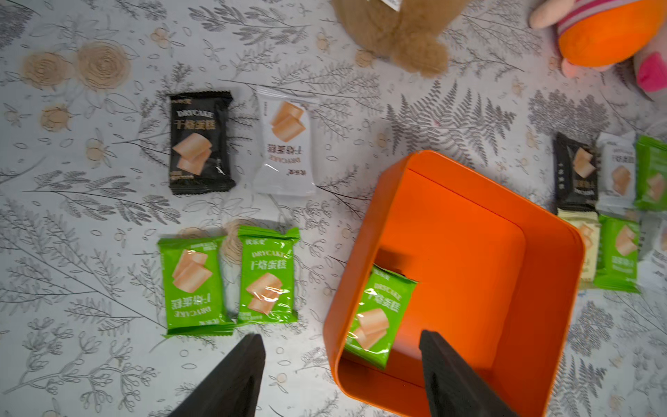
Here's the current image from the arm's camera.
### When laying out callouts, which side of the white packet seen at [283, 176], left or right, is farther from the gripper?
(A) right
(B) left
B

### Would a gripper entering from the right border of the photo reach the black packet seen at [200, 110] sooner than one entering from the left border?
(A) yes
(B) no
B

